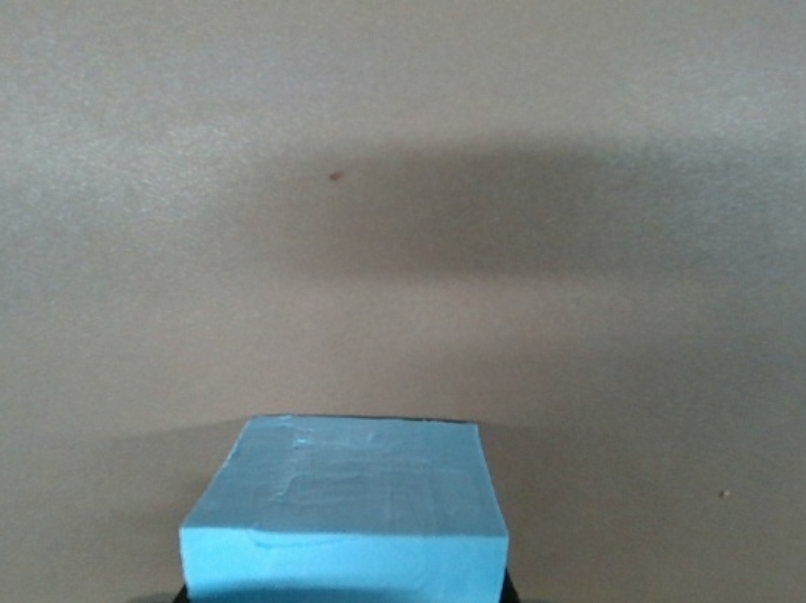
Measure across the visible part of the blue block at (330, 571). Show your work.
Real size ≈ 6.1 cm
Edge pixels: (184, 571), (503, 571)
Apparent size = 503 − 184 = 319 px
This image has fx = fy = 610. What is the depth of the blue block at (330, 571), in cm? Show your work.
Distance from the camera = focal length × real size / apparent size = 610 × 6.1 / 319 = 11.7 cm
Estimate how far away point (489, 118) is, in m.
0.145
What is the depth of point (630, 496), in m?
0.171
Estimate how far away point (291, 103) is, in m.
0.143
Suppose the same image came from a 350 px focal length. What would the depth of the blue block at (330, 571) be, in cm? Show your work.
Distance from the camera = focal length × real size / apparent size = 350 × 6.1 / 319 = 6.7 cm
